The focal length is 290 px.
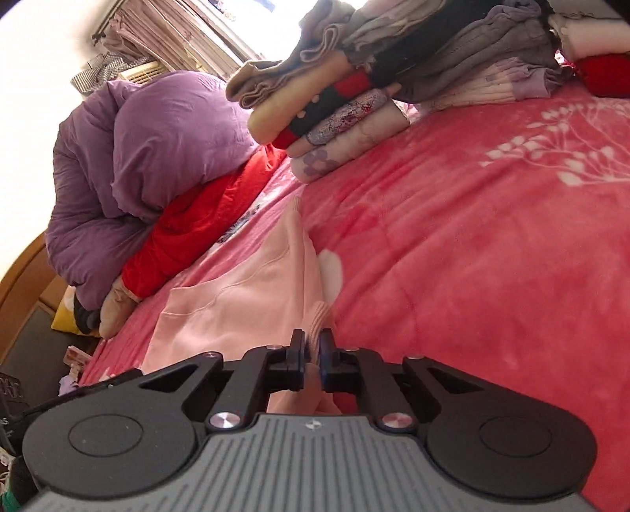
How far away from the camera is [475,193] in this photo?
0.191m

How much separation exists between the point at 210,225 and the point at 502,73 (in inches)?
23.55

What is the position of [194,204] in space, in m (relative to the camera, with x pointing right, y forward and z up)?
(-0.273, 0.639, 0.144)

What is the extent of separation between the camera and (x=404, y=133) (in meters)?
0.352

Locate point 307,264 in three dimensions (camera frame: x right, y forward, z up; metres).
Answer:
(-0.004, 0.259, 0.002)

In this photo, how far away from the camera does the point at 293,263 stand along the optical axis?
0.270 meters

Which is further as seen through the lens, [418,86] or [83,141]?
[83,141]

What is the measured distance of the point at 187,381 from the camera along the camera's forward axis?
68mm

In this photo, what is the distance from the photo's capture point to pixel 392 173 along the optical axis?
29.1 centimetres

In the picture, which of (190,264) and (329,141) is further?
(190,264)

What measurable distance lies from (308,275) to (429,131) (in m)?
0.231

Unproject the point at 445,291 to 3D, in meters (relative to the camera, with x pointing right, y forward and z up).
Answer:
(0.079, 0.161, -0.015)

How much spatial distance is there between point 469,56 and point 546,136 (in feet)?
0.493

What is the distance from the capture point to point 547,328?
0.341ft

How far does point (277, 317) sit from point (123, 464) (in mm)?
216

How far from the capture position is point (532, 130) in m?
0.184

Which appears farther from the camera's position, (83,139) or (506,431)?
(83,139)

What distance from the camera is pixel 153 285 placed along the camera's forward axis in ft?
2.178

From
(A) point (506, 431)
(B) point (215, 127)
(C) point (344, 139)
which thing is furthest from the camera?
(B) point (215, 127)

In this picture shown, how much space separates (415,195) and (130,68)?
2296mm

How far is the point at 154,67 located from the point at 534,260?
8.023ft

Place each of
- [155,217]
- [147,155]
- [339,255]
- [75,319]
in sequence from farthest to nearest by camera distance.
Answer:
[75,319] > [155,217] > [147,155] > [339,255]

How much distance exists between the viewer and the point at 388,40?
26.8cm
